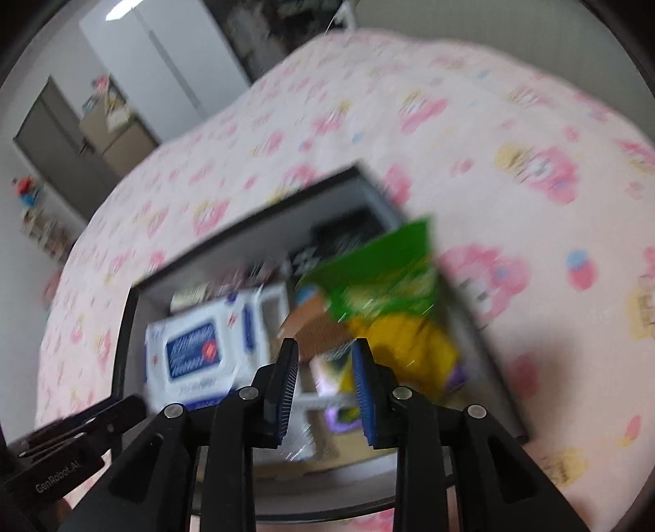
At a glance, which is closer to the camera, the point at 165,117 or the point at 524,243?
the point at 524,243

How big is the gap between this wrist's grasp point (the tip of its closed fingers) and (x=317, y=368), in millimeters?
63

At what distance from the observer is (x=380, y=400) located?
76 mm

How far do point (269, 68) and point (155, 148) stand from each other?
1.029m

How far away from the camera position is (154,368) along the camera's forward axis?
0.209 m

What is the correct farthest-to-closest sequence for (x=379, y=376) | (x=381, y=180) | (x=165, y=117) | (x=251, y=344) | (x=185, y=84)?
(x=165, y=117) → (x=185, y=84) → (x=381, y=180) → (x=251, y=344) → (x=379, y=376)

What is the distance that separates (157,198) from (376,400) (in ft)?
2.409

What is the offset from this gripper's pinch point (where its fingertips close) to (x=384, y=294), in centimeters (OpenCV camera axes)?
(3.6, -2.8, 2.3)

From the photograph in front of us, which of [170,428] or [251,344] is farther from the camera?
[251,344]

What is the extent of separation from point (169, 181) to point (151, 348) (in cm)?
58.3

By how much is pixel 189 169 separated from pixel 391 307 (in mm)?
679

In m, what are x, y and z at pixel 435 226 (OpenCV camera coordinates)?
(0.106, -0.051, 0.219)

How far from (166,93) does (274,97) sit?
122.9 centimetres

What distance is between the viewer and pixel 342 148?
0.352m

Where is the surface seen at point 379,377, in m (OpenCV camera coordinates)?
(0.021, 0.036, 0.088)

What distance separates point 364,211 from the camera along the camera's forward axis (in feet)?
0.761

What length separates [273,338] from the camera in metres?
0.201

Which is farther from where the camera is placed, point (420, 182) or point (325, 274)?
point (420, 182)

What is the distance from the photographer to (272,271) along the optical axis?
0.803 ft

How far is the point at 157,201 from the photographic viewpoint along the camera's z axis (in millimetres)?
551

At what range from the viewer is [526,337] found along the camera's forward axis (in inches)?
5.26

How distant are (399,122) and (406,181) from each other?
12.3 cm

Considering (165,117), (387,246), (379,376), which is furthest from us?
(165,117)

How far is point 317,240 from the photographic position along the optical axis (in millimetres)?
236

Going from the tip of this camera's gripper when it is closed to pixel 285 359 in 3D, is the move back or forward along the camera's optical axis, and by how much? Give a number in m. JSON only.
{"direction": "back", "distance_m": 0.031}

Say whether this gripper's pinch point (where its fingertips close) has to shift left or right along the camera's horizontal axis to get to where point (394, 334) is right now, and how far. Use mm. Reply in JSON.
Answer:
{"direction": "right", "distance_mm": 38}

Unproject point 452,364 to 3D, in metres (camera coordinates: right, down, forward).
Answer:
(0.071, 0.047, 0.121)
